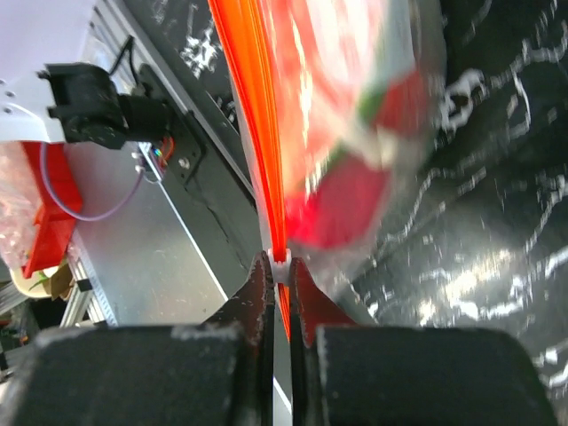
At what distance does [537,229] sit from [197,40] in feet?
1.415

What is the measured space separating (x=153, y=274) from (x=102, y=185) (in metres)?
0.227

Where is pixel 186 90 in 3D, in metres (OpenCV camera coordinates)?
(-0.139, -0.175, 0.478)

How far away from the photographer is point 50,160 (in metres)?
0.748

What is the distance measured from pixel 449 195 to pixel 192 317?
1.316 feet

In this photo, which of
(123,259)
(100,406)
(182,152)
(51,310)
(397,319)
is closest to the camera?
(100,406)

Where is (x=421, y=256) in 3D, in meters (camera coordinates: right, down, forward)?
(0.113, 0.033, 0.293)

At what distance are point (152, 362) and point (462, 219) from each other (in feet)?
0.922

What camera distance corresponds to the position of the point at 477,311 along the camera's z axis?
0.270 metres

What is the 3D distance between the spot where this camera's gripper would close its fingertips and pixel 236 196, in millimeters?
290

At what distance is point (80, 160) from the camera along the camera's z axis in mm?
728

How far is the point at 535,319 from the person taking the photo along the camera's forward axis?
24.6cm

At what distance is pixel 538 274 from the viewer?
0.242 meters

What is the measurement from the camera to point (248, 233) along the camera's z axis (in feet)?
1.382

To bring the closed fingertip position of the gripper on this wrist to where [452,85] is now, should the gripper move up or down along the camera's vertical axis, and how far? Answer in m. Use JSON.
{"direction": "up", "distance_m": 0.120}

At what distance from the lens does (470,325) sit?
0.273 metres

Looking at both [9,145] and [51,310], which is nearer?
[9,145]

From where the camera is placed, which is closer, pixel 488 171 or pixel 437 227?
pixel 488 171

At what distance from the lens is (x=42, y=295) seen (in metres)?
1.227

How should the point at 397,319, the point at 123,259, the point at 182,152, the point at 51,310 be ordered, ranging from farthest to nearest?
1. the point at 51,310
2. the point at 123,259
3. the point at 182,152
4. the point at 397,319

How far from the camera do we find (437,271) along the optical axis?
11.28 inches

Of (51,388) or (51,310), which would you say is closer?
(51,388)

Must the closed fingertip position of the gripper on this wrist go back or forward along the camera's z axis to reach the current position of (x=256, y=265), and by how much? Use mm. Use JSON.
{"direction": "back", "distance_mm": 21}

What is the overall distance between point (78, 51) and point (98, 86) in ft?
1.203

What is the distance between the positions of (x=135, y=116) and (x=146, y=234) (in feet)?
0.692

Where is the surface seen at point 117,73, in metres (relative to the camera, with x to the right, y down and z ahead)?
(-0.289, -0.244, 0.586)

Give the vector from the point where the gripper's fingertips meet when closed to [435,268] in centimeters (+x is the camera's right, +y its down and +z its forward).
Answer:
(12.4, 2.3, 13.8)
